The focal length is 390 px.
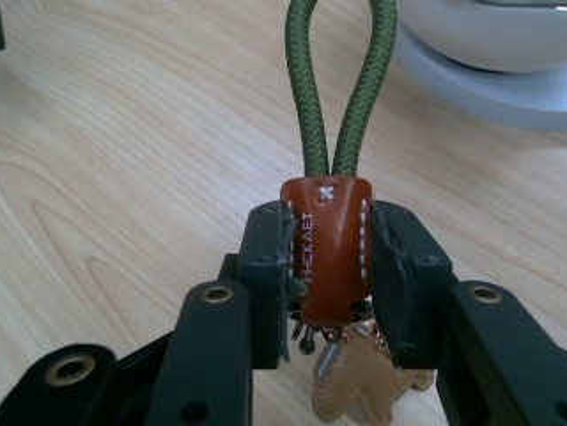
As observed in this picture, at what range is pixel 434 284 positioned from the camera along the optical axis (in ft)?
0.246

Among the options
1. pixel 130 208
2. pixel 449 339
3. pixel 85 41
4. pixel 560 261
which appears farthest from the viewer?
pixel 85 41

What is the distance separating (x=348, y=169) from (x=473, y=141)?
0.127m

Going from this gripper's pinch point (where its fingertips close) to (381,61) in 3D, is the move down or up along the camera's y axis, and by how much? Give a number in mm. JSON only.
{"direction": "up", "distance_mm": 51}

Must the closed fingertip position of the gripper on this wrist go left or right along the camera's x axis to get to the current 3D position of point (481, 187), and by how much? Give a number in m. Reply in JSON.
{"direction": "right", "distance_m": 0.085}

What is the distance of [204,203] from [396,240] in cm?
12.9

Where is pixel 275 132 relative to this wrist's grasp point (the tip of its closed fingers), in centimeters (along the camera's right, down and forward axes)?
(-1.7, -5.3, 9.9)

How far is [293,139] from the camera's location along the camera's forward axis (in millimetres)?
208

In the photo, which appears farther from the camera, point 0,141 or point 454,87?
point 0,141

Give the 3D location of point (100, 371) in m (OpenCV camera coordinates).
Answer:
(-0.028, 0.024, 0.059)

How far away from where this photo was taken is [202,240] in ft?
0.616

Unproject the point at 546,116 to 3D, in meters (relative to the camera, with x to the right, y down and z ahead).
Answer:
(0.133, -0.049, 0.189)

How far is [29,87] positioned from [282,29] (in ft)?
0.528

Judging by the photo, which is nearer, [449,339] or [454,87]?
[449,339]

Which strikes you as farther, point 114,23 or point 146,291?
point 114,23

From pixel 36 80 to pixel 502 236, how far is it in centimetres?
28.1

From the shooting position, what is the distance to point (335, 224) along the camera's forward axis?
97 millimetres

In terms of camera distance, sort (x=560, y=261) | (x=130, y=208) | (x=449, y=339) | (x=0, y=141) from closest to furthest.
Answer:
(x=449, y=339)
(x=560, y=261)
(x=130, y=208)
(x=0, y=141)

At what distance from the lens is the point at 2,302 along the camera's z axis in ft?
0.602

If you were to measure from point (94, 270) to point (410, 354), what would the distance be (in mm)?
158

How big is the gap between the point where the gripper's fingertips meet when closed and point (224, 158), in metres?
0.111

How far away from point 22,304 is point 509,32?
0.243 meters

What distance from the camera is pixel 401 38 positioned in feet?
0.714

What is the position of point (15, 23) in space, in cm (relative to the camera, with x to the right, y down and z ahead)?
(-18.3, -12.9, 26.7)

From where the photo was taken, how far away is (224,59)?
0.778ft

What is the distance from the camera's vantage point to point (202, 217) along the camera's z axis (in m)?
0.193

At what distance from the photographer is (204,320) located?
0.065 m
